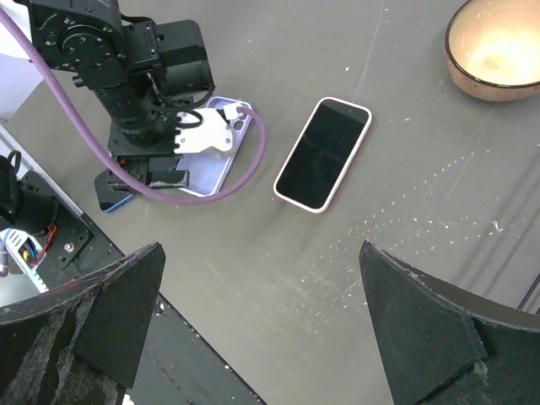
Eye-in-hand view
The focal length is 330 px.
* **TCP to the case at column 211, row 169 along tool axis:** 26.3 cm.
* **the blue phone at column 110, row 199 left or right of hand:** Left.
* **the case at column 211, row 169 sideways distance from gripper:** 7.9 cm to the left.
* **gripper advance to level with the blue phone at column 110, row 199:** 25.2 cm.
